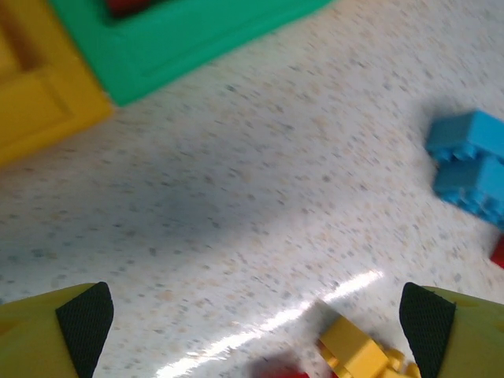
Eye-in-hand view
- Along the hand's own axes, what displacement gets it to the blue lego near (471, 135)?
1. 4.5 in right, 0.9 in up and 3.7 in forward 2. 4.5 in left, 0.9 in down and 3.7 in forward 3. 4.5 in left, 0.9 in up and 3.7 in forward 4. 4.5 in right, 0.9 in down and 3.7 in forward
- 1. 4.5 in right, 0.9 in up and 3.7 in forward
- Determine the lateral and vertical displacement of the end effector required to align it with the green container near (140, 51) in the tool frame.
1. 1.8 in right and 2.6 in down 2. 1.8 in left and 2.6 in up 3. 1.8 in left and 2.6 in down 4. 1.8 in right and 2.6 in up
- 2. 1.8 in left and 2.6 in up
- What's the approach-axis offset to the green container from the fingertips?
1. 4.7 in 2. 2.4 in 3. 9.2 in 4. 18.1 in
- 2. 2.4 in
